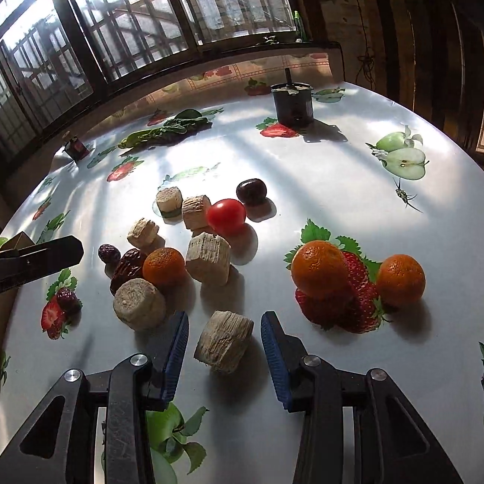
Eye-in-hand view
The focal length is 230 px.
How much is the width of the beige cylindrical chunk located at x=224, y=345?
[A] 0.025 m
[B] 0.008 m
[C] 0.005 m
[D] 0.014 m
[A] 0.025 m
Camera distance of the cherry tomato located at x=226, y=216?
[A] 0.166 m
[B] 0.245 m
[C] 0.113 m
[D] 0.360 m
[A] 0.166 m
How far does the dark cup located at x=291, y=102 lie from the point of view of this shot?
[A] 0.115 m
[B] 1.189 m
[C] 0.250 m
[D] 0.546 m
[C] 0.250 m
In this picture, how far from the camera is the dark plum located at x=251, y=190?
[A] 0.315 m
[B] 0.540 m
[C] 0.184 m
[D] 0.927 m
[C] 0.184 m
